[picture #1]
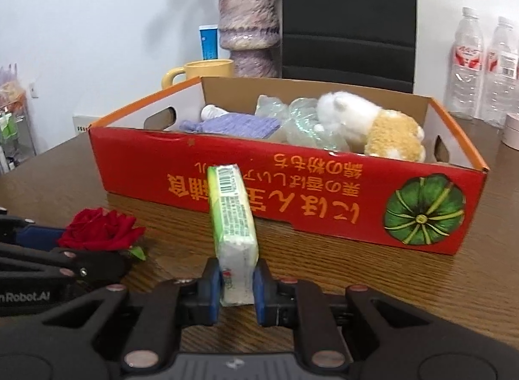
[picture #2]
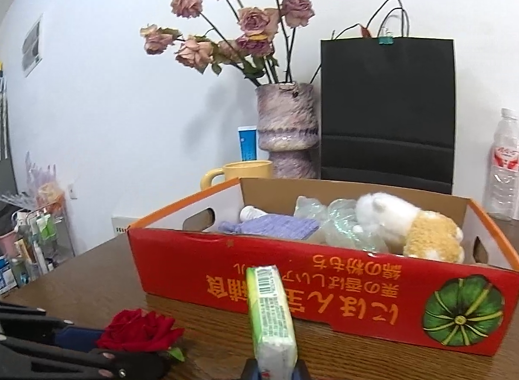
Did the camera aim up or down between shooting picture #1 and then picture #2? up
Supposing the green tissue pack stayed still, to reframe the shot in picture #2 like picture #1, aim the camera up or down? down
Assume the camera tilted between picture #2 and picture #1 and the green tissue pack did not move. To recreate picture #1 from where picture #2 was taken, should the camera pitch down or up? down
